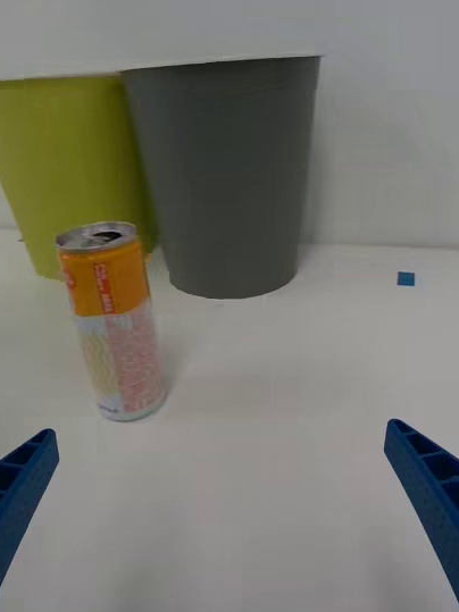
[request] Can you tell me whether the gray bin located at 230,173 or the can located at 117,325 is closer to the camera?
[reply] can
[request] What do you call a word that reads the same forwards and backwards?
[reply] A palindrome
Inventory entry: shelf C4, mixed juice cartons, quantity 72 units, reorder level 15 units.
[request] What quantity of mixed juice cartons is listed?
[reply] 72 units
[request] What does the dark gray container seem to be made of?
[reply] It seems to be made of plastic.
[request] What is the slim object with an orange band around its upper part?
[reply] It is a drink can.
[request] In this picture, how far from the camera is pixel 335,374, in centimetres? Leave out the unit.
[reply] 35.1
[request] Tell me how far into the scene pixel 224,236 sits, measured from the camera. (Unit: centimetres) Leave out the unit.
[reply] 44.5
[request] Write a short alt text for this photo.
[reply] An opened drink can stands on a white surface in front of a yellow-green bin and a dark gray bin, with blue gripper fingers at the edges.
